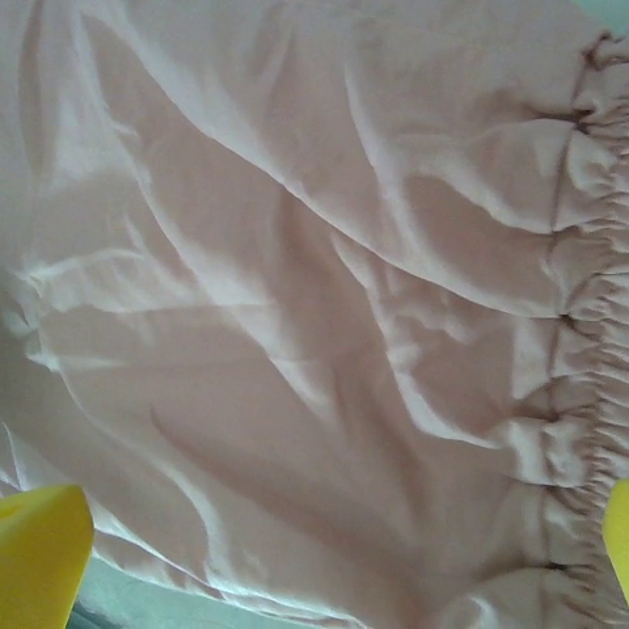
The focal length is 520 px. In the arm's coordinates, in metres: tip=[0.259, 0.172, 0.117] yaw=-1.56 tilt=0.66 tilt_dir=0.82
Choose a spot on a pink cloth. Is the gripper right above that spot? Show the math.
Pink cloth: pixel (359, 281)
Spot straight below the gripper: (487, 407)
Offset right in the image: about -0.049 m
Offset up in the image: about 0.046 m
Image right, in the arm's axes = (cos(yaw), sin(yaw)) = (cos(-1.56), sin(-1.56)) = (0.011, -1.000)
Image up, in the arm's axes = (-sin(yaw), cos(yaw)) = (1.000, 0.011)
Move = offset right * image right + offset up * image up = -0.049 * (0.011, -1.000) + 0.046 * (1.000, 0.011) = (0.045, 0.050) m
New position = tip + move = (0.259, 0.172) + (0.045, 0.050) = (0.304, 0.222) m
Length of the move = sqrt(0.045^2 + 0.050^2) = 0.067 m
Lined up (within 0.02 m)? 0.067 >= 0.02, so no
